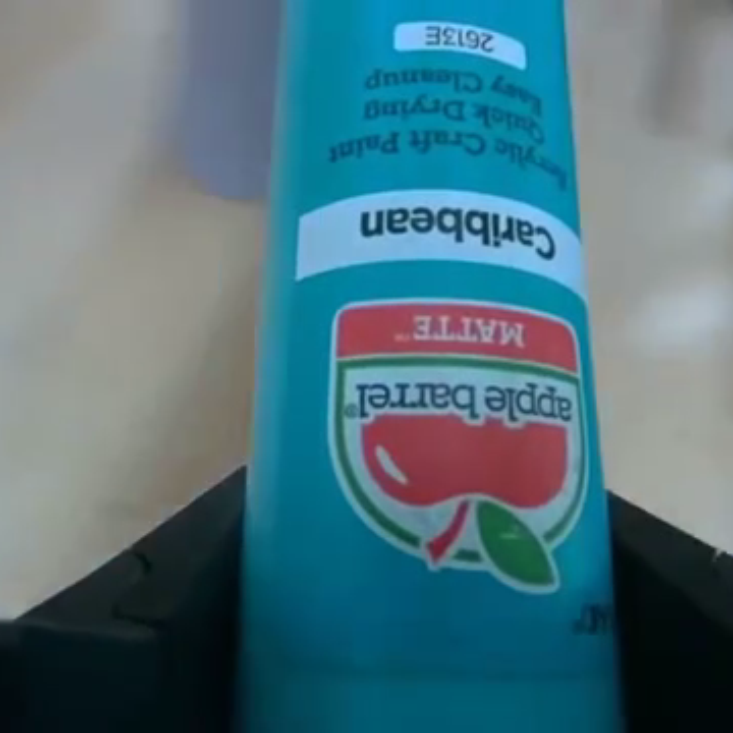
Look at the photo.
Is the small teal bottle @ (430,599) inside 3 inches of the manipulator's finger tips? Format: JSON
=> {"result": true}
